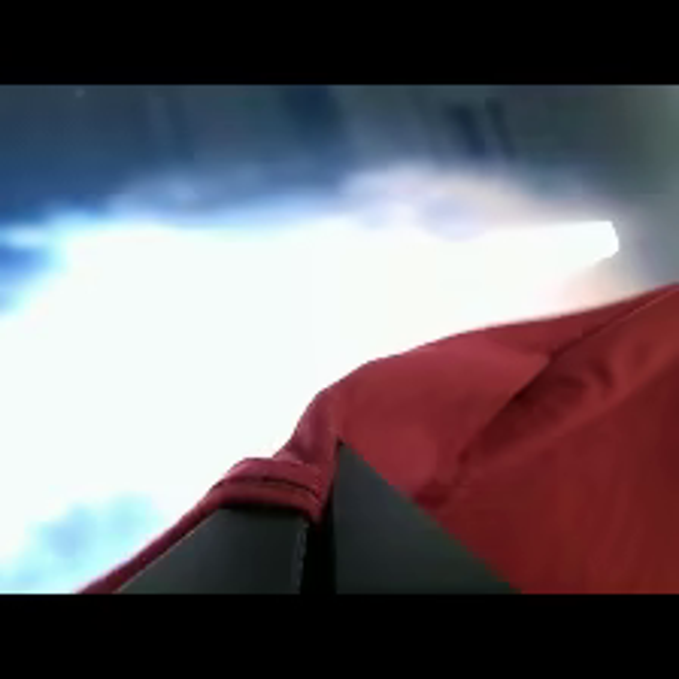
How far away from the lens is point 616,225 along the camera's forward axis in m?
0.675

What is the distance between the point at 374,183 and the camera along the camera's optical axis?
1.734 feet

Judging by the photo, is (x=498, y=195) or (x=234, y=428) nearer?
(x=234, y=428)

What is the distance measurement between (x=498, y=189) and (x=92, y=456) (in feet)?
1.298

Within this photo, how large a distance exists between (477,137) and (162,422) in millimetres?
354

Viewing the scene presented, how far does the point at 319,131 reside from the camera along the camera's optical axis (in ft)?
1.643

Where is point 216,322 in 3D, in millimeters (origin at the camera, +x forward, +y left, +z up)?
(431, 59, 17)

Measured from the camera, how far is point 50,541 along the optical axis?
14.14 inches

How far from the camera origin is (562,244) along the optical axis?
61.9cm

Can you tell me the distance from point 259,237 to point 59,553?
0.218m

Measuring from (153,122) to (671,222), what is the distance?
54.0cm

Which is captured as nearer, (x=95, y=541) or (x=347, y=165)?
(x=95, y=541)

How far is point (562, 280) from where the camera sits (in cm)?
60.8

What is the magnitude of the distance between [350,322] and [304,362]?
48 mm

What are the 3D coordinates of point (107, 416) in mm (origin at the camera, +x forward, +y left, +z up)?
(386, 111, -35)

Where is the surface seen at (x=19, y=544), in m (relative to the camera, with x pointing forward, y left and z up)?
(0.351, 0.143, -0.093)

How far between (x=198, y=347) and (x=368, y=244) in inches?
6.15

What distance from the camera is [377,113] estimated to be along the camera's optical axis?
53.4cm

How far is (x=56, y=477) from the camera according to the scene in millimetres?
366

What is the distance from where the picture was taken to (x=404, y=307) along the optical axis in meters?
0.513
